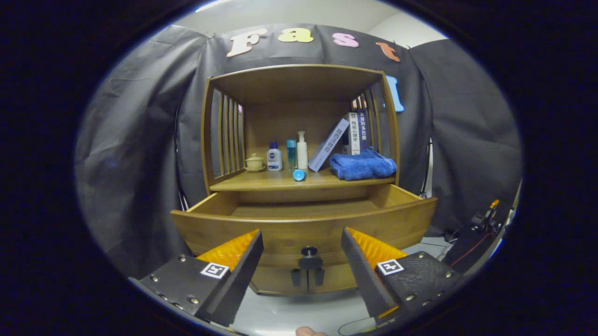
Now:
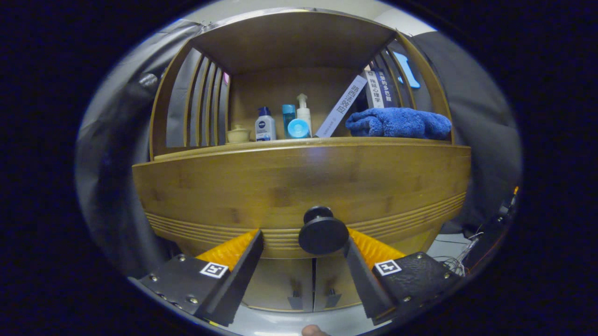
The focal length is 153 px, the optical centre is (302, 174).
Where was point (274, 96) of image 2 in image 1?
[280, 126]
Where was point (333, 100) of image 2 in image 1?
[324, 135]
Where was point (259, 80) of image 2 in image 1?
[267, 113]
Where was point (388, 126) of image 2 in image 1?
[346, 175]
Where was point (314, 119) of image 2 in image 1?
[310, 148]
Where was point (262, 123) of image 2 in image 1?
[272, 154]
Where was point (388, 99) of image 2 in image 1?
[364, 138]
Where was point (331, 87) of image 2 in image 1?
[324, 120]
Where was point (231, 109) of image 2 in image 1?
[246, 136]
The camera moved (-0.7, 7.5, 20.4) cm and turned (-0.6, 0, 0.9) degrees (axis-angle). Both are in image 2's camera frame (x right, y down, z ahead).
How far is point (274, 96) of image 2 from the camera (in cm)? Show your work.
Same point in image 1: (280, 126)
Lens distortion: too large to triangulate
Depth by eye ≈ 49.8 cm
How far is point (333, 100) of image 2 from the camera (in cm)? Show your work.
Same point in image 1: (324, 135)
Lens distortion: too large to triangulate
Depth by eye ≈ 50.4 cm
